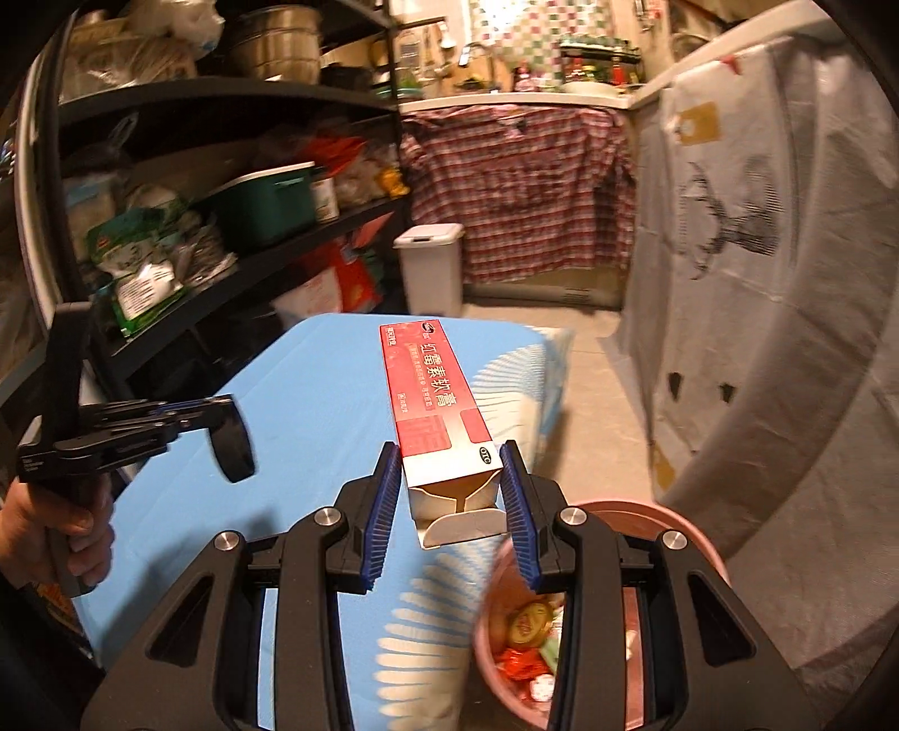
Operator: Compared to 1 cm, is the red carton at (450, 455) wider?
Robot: yes
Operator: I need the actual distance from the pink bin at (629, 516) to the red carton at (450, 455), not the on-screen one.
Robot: 30.4 cm
